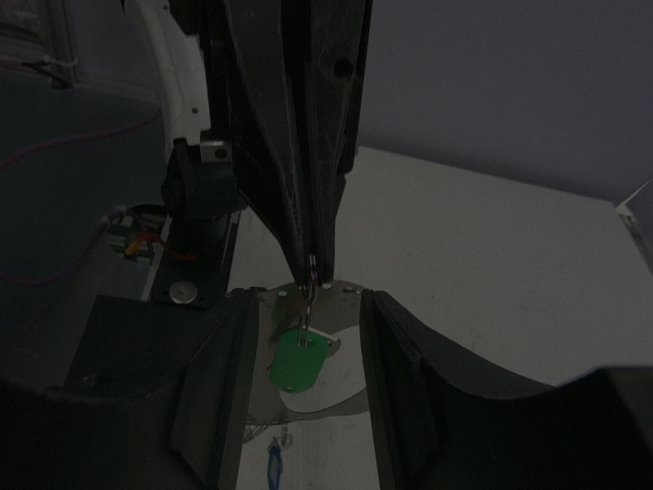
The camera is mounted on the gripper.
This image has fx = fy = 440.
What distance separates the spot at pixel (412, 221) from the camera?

68.2 cm

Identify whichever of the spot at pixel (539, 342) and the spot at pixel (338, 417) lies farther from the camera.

the spot at pixel (539, 342)

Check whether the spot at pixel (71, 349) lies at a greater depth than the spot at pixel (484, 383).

yep

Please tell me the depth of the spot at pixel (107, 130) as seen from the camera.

62.2 cm

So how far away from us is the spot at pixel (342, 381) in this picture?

48.7 cm

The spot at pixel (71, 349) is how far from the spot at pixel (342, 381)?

27.9 cm

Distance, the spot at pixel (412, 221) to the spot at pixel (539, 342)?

24.4 cm

